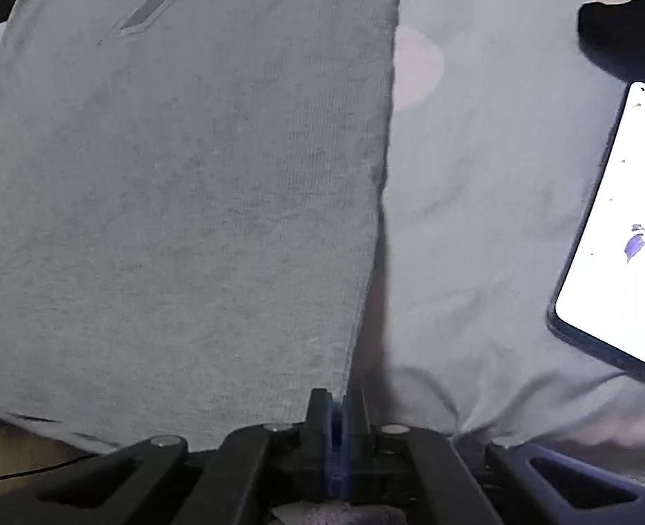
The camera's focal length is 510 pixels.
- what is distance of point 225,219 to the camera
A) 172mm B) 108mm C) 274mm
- C
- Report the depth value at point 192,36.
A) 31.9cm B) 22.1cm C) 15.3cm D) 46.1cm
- A
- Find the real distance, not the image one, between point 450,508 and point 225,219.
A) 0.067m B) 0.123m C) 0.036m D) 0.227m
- D
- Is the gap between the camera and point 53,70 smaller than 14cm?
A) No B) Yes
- A
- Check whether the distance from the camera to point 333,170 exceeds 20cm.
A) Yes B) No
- A
